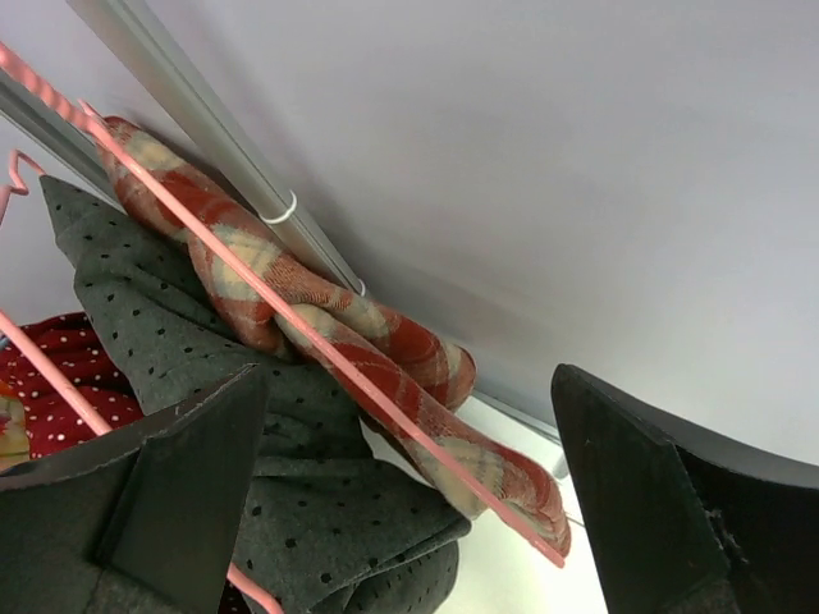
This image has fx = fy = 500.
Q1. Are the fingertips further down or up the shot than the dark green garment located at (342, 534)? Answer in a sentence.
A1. The fingertips are further up in the shot.

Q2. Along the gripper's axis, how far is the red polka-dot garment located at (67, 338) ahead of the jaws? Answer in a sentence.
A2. The red polka-dot garment located at (67, 338) lies ahead of the gripper tips, along the gripper axis, by 12cm.

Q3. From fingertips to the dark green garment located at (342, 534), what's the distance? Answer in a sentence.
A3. Right now, the dark green garment located at (342, 534) is 11cm from the gripper tips.

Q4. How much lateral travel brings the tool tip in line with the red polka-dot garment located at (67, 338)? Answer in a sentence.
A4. The side offset from the fingertips to the red polka-dot garment located at (67, 338) works out to 23cm left.

